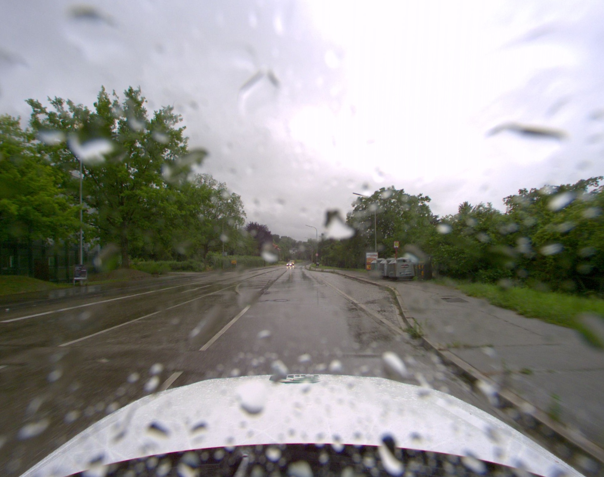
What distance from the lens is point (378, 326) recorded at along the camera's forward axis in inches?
278

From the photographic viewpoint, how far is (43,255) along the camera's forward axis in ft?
85.1

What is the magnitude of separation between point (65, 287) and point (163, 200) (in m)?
9.03

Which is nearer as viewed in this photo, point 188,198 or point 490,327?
point 490,327

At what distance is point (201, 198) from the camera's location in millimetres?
27287

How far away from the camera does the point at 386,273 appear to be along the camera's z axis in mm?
23791

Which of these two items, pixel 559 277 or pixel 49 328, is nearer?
pixel 49 328

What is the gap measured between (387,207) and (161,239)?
31002 mm

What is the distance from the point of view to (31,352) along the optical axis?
191 inches

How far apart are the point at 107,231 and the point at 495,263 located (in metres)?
28.6

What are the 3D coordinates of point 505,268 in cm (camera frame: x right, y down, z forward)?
(1110, 167, 1688)

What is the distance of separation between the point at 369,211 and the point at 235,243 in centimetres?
3253

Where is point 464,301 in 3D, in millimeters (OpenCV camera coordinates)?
(5362, 2075, 10085)

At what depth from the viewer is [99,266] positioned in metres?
33.1

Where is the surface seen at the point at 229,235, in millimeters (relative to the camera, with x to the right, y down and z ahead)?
(-15799, -524, 64884)

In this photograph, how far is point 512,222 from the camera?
56.9 feet

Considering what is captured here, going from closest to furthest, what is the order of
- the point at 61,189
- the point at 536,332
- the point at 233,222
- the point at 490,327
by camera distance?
1. the point at 536,332
2. the point at 490,327
3. the point at 61,189
4. the point at 233,222

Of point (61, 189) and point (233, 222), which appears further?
point (233, 222)

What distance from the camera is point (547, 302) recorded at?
774 centimetres

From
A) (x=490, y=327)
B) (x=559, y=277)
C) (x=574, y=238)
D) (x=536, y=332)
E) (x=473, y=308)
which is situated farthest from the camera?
(x=559, y=277)

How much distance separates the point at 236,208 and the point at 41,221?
58.8 m

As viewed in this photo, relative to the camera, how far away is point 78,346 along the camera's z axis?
5235mm

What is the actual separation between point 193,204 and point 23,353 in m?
22.0
